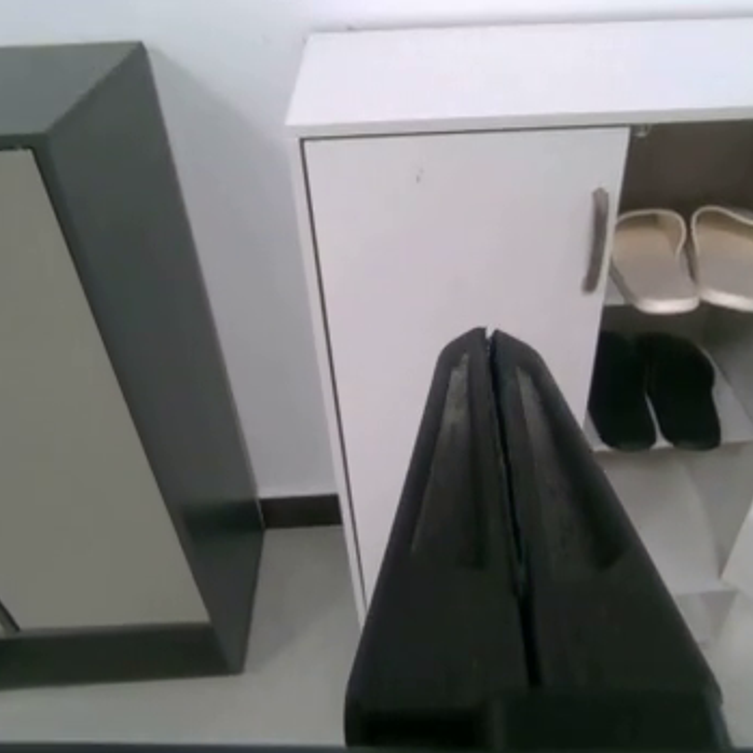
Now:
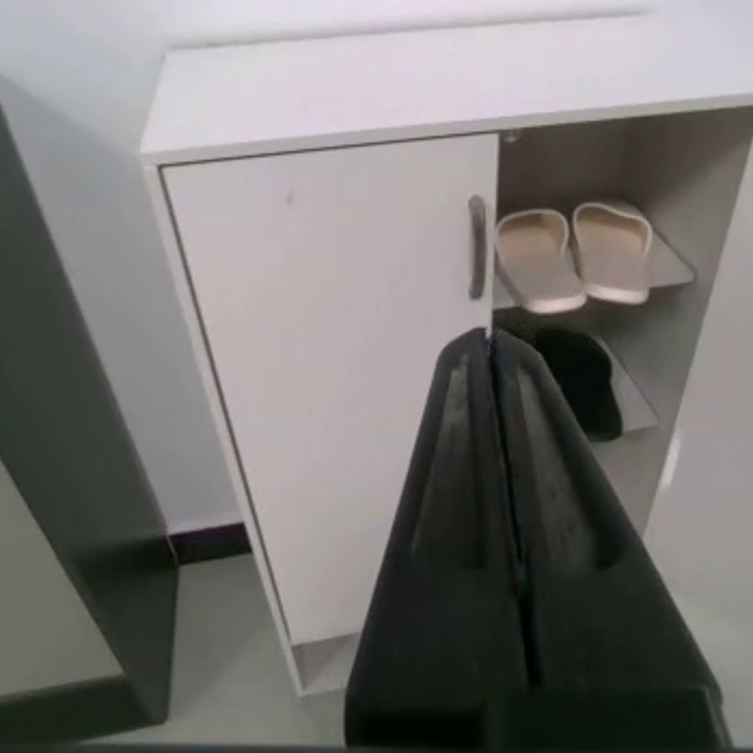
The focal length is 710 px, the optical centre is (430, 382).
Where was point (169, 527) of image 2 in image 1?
[259, 491]
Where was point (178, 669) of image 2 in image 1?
[257, 627]
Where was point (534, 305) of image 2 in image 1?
[644, 304]
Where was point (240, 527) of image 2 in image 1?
[331, 498]
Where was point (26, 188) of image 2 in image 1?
[168, 157]
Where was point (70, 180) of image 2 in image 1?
[207, 152]
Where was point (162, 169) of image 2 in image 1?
[304, 142]
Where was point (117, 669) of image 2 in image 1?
[204, 617]
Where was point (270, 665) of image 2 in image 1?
[341, 634]
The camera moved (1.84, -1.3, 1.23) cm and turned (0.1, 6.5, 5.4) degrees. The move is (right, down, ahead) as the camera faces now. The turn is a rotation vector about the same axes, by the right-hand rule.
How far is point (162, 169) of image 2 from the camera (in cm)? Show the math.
In image 1: (304, 142)
Lens distortion: small
Without the rotation = (304, 142) rotated by (-0.1, -6.5, -5.4) degrees = (196, 154)
Parallax in x = 196 − 162 = 34 px
Pixels from centre = 196 − 430 = -234 px
Depth = (focal length × move right − pixels from centre × move ahead) / parallax = (710 × 1.84 − (-234) × 1.23) / 34 = (1306.4 − (-287.82)) / 34 = 1594.22 / 34 = 46.9 cm
